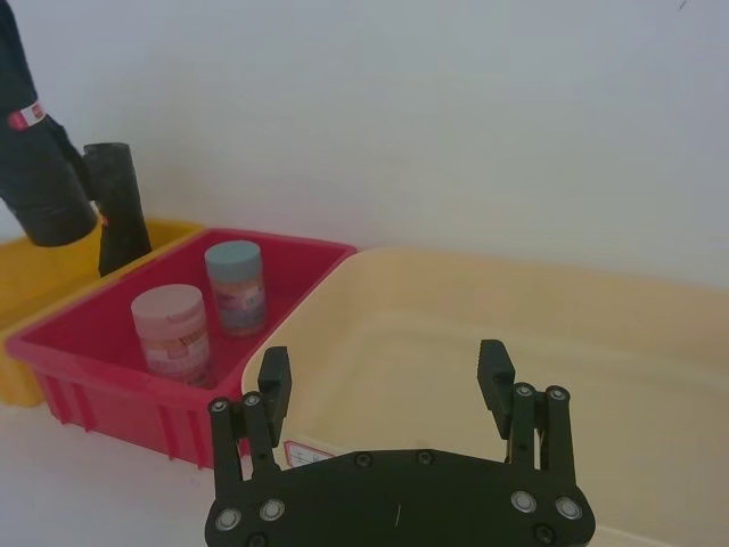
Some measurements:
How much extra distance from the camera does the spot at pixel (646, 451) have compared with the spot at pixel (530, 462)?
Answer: 17.6cm
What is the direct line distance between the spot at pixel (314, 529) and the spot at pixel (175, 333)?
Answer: 24.9cm
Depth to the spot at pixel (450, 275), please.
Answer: 41.2cm
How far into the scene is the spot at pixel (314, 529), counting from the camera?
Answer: 10.0cm
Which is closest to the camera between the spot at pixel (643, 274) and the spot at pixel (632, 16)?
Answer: The spot at pixel (632, 16)
